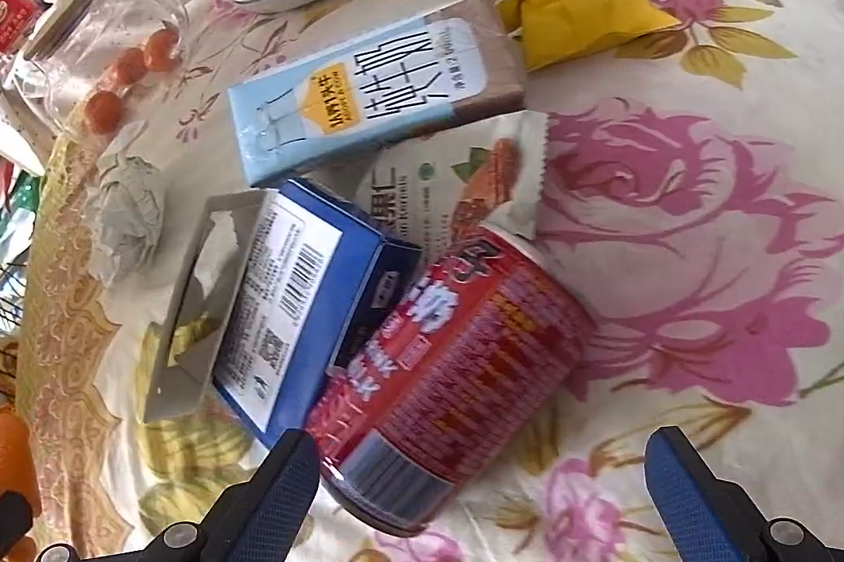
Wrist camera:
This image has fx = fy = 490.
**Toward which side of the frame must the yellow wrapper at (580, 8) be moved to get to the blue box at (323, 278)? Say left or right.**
Left

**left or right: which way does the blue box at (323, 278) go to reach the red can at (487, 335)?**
Right

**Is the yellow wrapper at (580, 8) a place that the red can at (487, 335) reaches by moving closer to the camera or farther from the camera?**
Farther

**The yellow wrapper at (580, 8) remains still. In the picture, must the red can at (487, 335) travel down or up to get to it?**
Up

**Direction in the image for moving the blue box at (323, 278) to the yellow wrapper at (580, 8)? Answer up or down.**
Up

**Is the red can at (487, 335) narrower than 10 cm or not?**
Yes

